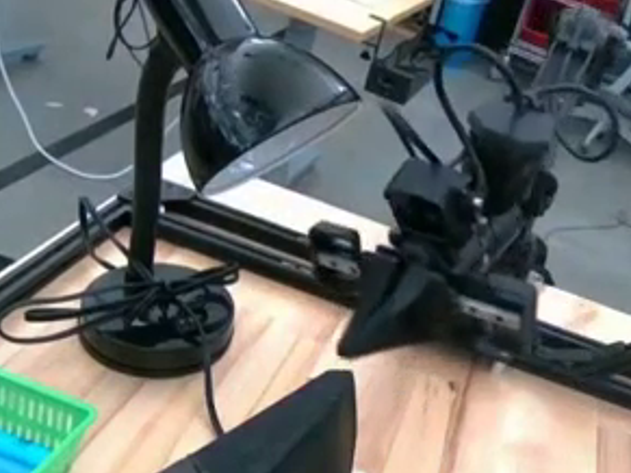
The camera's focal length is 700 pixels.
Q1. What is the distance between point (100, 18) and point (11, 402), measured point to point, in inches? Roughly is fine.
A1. 137 inches

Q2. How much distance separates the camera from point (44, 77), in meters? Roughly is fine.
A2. 3.04 meters

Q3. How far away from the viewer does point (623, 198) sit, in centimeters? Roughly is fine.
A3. 332 centimeters

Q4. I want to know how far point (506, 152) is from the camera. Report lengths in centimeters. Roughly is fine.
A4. 49 centimeters

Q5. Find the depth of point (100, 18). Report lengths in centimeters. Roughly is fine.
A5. 370 centimeters

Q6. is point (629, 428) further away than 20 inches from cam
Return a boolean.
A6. True

